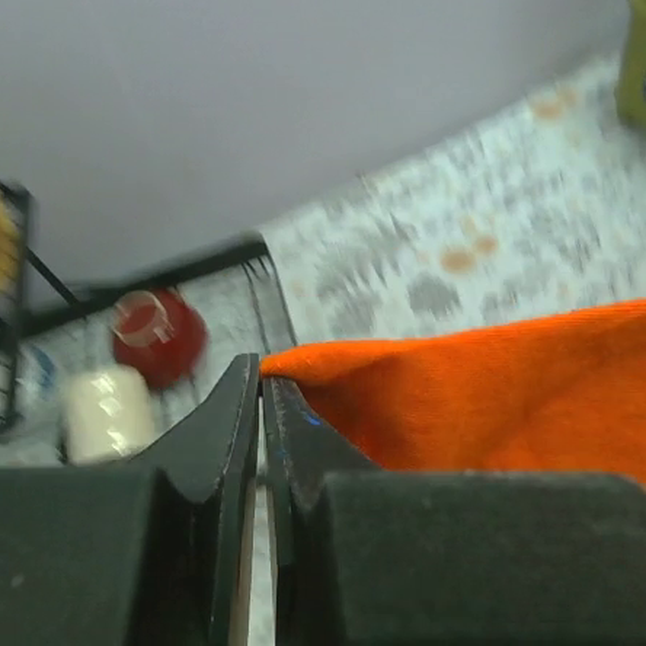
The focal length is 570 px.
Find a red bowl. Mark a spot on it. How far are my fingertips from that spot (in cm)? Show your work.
Where the fingertips would meet: at (259, 371), depth ≈ 14.9 cm
Red bowl: at (157, 332), depth ≈ 61.7 cm
Forward = object depth - fingertip depth = 61.7 - 14.9 = 46.8 cm
Right of the fingertips ≈ -11.4 cm
Down from the fingertips ≈ 1.5 cm
Straight-line distance = sqrt(forward^2 + right^2 + down^2) = sqrt(46.8^2 + (-11.4)^2 + 1.5^2) = 48.2 cm
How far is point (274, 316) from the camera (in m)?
0.684
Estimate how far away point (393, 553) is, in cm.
3.1
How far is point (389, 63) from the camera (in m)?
0.697
